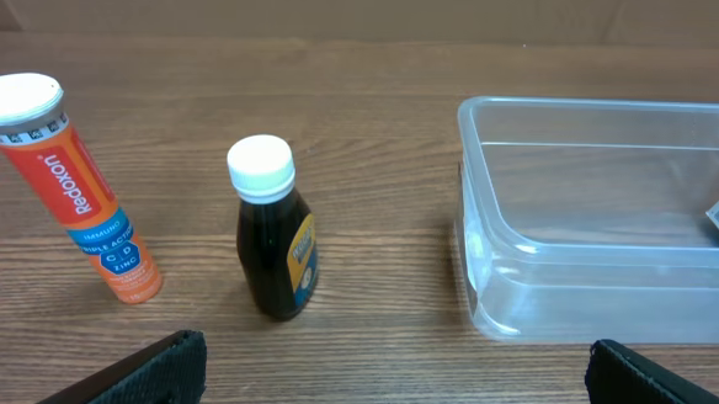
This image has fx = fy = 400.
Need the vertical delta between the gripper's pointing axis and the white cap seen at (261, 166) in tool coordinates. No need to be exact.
up: 1 cm
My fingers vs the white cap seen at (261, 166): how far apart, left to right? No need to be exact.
left: 6 cm
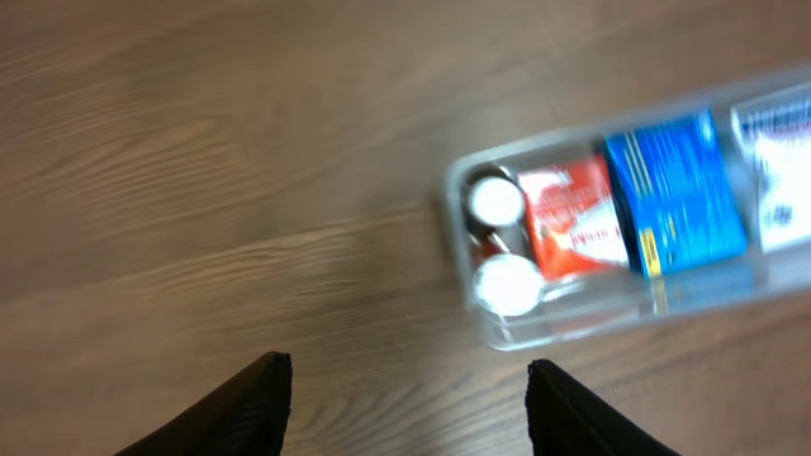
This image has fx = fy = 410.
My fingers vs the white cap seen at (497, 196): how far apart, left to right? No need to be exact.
right: 6 cm
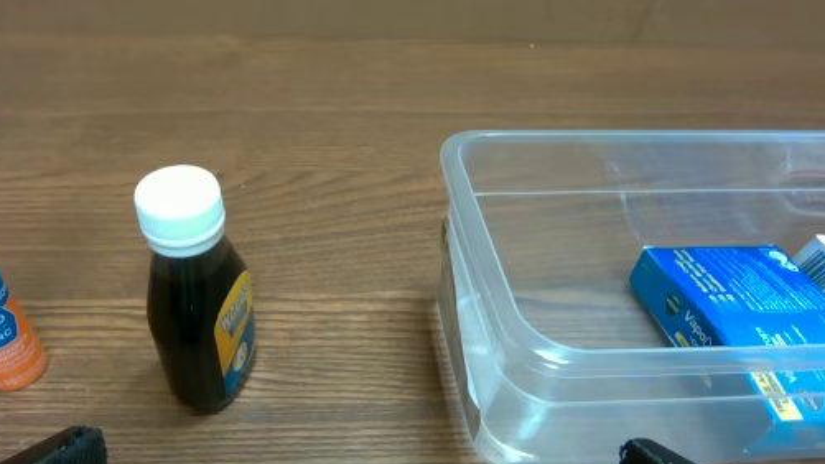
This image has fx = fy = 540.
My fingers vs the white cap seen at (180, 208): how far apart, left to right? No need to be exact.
left: 6 cm
